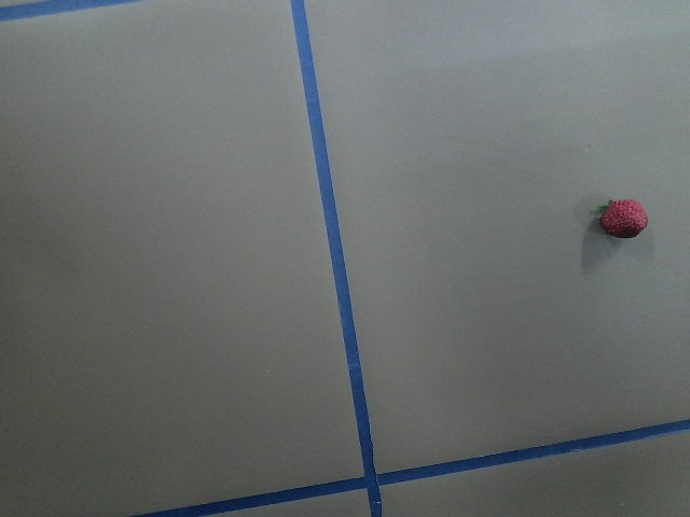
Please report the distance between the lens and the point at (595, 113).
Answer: 38.8 cm.
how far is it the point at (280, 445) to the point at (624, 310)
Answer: 29.5 cm.
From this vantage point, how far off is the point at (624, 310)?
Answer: 40.1 cm.
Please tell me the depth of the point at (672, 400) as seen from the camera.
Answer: 40.9 cm.
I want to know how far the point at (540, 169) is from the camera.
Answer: 38.9 cm.
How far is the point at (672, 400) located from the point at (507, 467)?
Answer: 14.7 cm.
